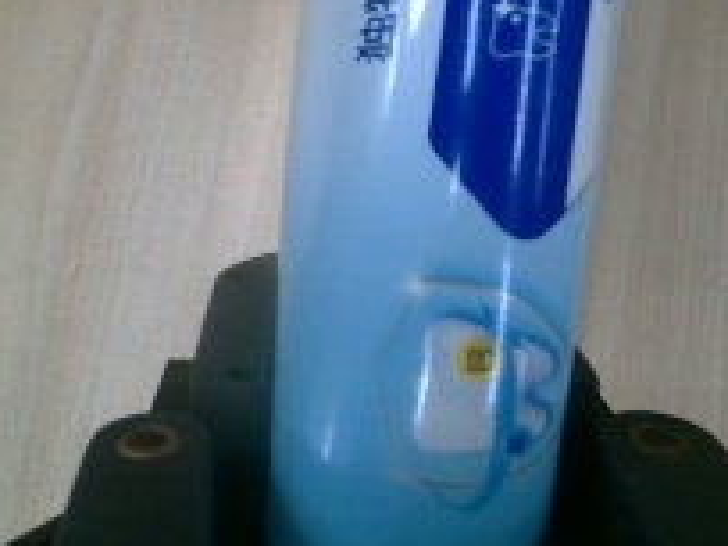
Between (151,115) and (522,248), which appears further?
(151,115)

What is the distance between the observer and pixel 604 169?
16.7cm

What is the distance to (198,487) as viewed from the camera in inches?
2.52

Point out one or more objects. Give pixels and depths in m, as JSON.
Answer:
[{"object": "tube", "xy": [451, 283], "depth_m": 0.055}]

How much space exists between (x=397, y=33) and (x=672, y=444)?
0.047 m

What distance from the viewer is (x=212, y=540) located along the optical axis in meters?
0.060

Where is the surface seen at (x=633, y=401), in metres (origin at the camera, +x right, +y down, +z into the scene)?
(0.053, 0.025, 0.159)

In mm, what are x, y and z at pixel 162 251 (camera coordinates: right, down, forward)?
(-43, -5, 162)

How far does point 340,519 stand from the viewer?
0.062 metres

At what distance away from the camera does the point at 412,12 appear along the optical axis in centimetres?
5.2

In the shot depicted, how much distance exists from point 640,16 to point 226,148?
0.094 meters

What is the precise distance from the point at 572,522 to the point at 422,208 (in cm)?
4.0

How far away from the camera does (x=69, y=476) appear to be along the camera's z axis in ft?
0.506

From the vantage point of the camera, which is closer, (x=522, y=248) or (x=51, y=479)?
(x=522, y=248)

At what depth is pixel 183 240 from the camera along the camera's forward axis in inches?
6.41

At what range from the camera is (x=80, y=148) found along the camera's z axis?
166 millimetres
